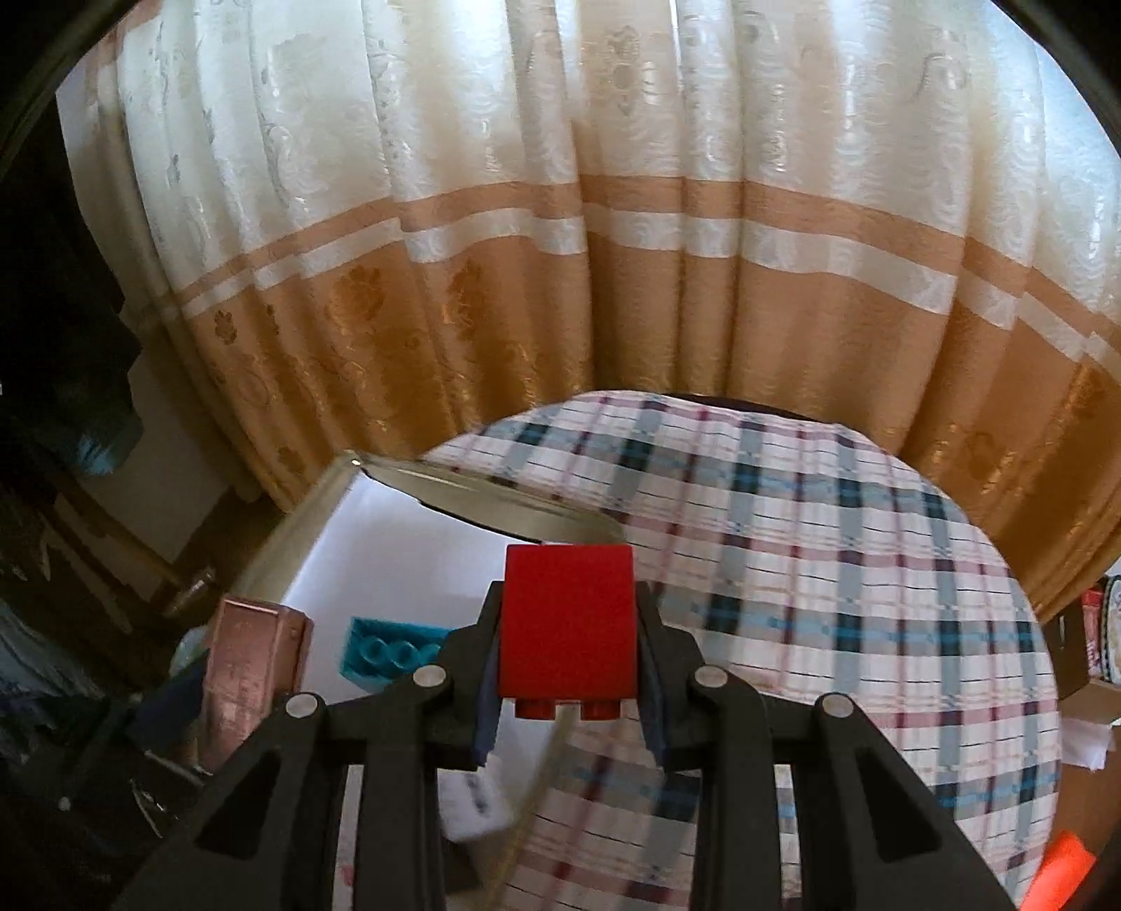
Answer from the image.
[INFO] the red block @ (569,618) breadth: 3.1 cm
